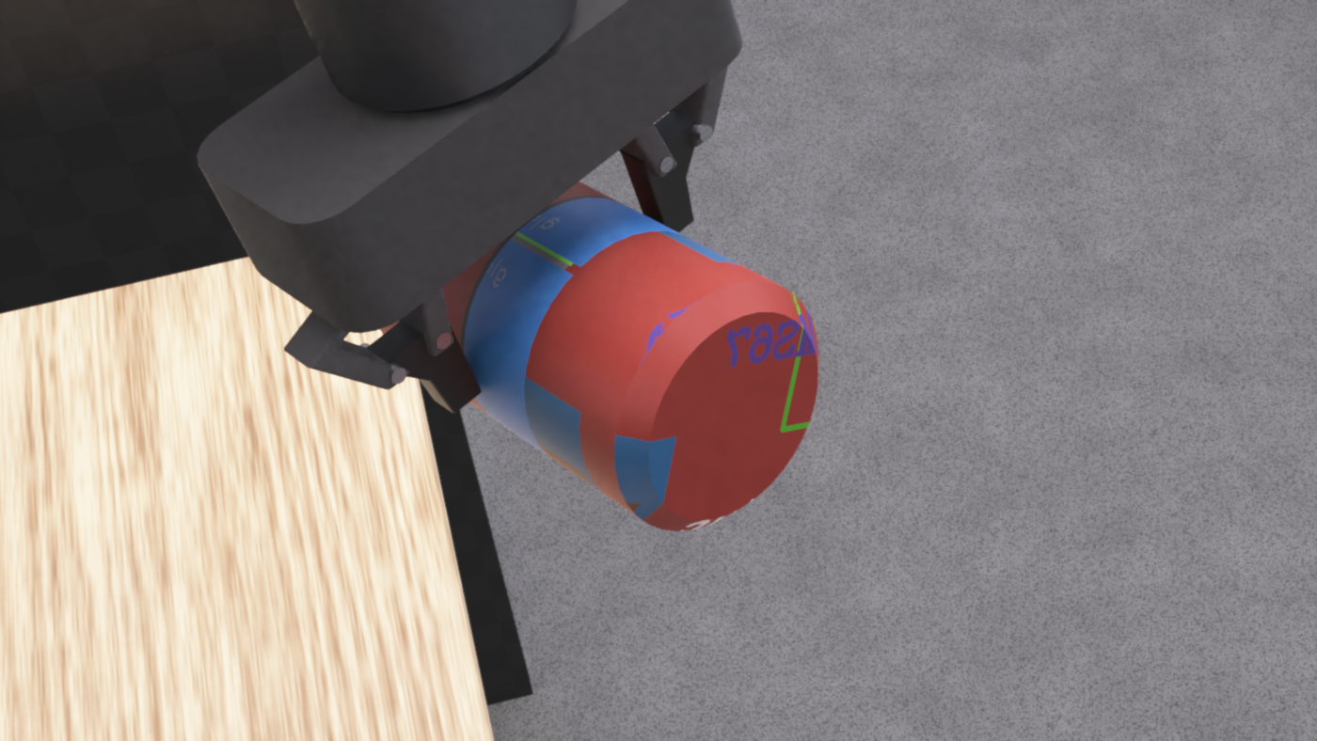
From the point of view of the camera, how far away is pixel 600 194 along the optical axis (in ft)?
1.77

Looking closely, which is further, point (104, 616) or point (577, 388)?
point (104, 616)

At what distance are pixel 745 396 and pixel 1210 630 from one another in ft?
3.81

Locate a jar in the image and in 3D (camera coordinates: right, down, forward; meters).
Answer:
(638, 358), at (-0.005, -0.003, 0.474)

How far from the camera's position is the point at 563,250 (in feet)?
1.66

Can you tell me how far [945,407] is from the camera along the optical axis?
1.73 metres

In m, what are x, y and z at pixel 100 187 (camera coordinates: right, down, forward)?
(-0.311, -0.102, 1.090)

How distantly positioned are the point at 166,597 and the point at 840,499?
902 mm

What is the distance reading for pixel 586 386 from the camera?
1.587 feet

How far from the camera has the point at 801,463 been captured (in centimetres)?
170.2

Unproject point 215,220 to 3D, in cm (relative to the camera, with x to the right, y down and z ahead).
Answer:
(-25.5, -8.6, 112.8)

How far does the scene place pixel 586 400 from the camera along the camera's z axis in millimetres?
484

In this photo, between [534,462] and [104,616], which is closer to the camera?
[104,616]

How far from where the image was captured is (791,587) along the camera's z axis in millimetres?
1619

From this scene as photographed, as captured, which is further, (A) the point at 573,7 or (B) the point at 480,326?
(B) the point at 480,326

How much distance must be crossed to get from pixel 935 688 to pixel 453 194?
1.16m

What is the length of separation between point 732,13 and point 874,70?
1555 mm

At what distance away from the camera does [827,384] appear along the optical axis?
1.76 meters
